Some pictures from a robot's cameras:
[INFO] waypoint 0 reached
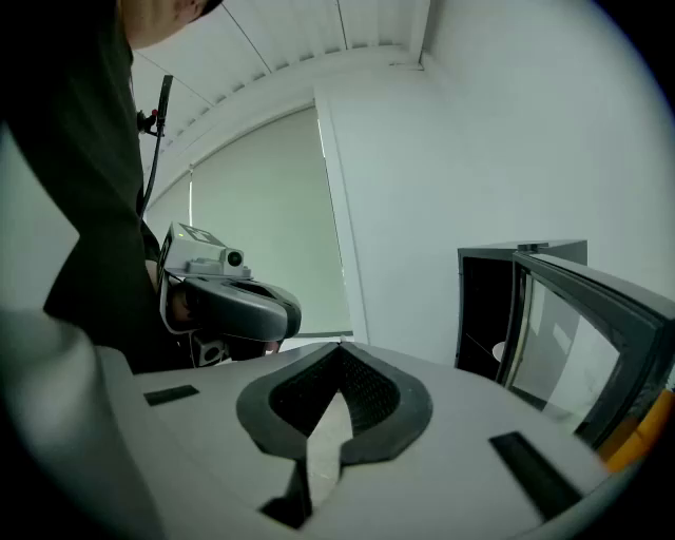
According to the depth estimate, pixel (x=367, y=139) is 0.918 m from the camera.
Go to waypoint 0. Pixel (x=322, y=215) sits 1.144 m from the camera.
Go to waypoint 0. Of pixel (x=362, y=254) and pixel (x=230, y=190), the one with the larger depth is pixel (x=230, y=190).
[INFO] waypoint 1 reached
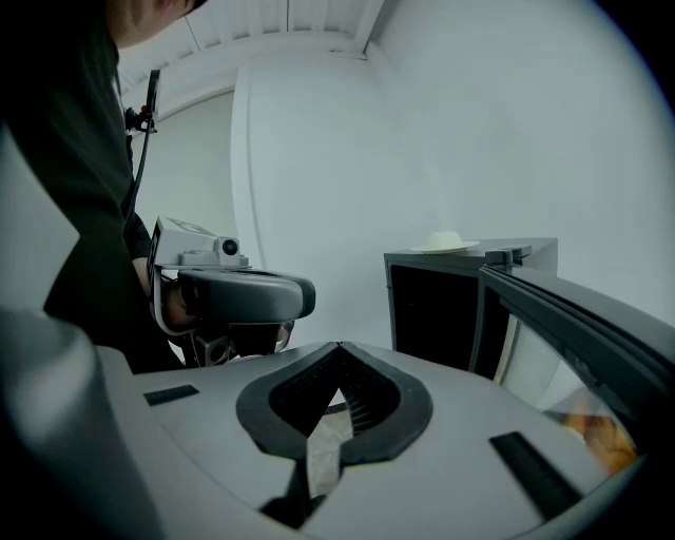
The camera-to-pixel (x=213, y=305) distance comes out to 0.085 m.
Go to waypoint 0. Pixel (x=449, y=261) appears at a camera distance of 0.884 m.
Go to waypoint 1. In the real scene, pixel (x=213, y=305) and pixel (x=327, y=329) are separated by 0.813 m, point to point.
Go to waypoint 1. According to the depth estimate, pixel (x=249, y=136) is 0.676 m from the camera.
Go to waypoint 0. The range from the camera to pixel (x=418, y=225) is 0.910 m.
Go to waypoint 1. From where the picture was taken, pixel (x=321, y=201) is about 0.768 m away.
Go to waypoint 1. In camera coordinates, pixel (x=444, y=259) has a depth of 0.268 m.
